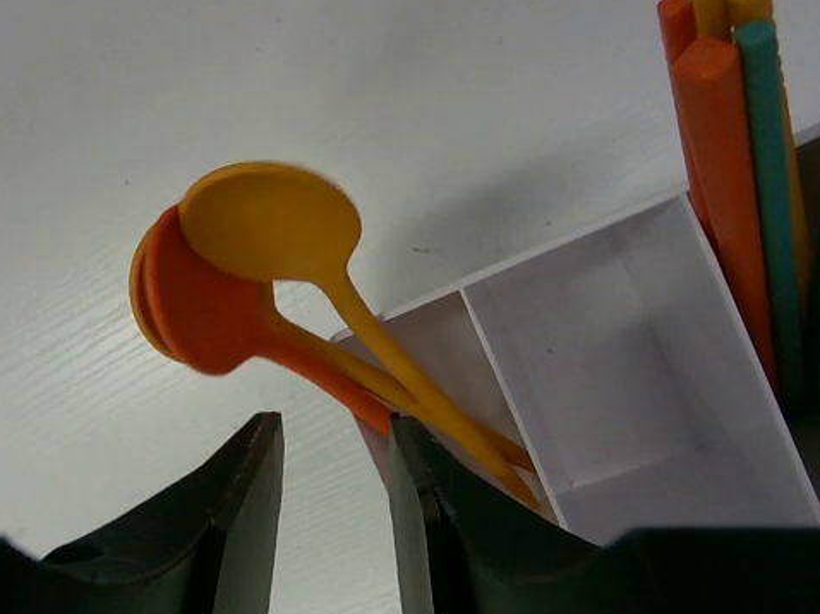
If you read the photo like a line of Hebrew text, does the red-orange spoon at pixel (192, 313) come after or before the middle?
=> After
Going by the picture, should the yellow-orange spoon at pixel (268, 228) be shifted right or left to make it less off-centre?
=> Right
